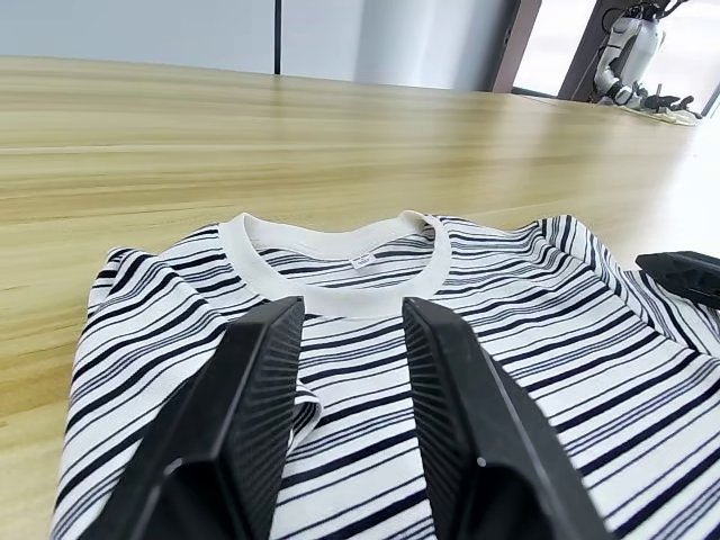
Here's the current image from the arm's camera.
The collar located at x=338, y=260 and pixel x=131, y=394 sit about 12.8 cm from each other.
Pixel x=47, y=413 and pixel x=390, y=275 sit about 16.5 cm from each other.
Pixel x=434, y=354 and pixel x=47, y=429 sit about 13.5 cm from each other.
Pixel x=86, y=156 and pixel x=412, y=207 sit about 28.4 cm from each other.
Pixel x=47, y=413 has a depth from the camera of 11.9 cm.
Along the camera's viewing axis, the collar located at x=338, y=260 is 21.3 cm out.
